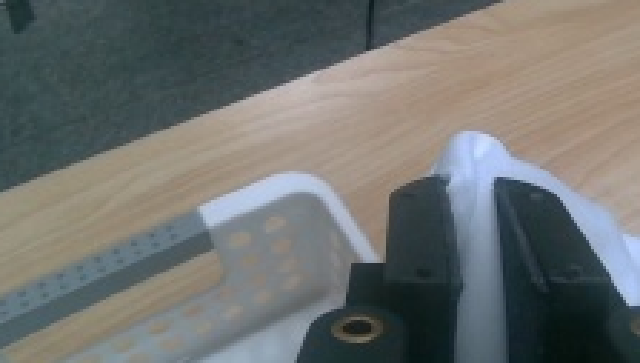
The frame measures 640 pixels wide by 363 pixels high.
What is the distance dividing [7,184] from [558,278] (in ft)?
4.084

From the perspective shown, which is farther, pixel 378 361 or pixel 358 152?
pixel 358 152

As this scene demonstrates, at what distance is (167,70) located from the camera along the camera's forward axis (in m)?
1.316

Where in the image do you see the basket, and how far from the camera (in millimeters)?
(95, 324), 273 millimeters

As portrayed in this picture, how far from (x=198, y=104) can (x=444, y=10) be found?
22.29 inches

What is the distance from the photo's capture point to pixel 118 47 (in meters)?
1.369

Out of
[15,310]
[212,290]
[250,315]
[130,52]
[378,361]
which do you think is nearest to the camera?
[378,361]

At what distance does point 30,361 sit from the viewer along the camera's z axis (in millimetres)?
260

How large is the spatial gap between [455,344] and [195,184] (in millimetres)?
269

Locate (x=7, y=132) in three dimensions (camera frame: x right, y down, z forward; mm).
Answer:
(-572, -89, 1251)

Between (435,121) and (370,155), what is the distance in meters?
0.044

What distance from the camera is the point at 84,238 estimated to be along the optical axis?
1.057ft

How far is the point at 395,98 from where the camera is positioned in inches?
14.11

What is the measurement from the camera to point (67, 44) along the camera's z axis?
1.385m

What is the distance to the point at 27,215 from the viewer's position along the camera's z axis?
334mm

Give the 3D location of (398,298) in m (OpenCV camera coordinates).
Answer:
(0.010, 0.015, 0.077)

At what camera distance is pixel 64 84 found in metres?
1.317

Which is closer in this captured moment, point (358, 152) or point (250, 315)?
point (250, 315)
